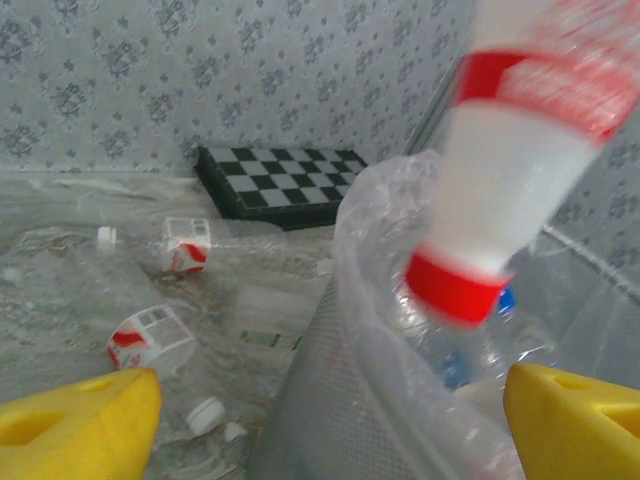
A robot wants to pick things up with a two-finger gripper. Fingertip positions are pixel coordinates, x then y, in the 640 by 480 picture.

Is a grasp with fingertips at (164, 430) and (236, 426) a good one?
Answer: Yes

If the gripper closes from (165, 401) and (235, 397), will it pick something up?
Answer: No

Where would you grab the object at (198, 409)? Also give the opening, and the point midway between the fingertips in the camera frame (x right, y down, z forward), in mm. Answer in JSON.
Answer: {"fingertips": [[177, 406], [222, 444]], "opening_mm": 56, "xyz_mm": [-117, 173, 365]}

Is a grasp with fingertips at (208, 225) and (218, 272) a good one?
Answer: Yes

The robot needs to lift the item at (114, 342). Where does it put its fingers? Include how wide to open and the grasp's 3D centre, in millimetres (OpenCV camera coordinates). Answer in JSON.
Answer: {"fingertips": [[120, 296], [171, 296]], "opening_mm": 52, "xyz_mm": [-198, 62, 434]}

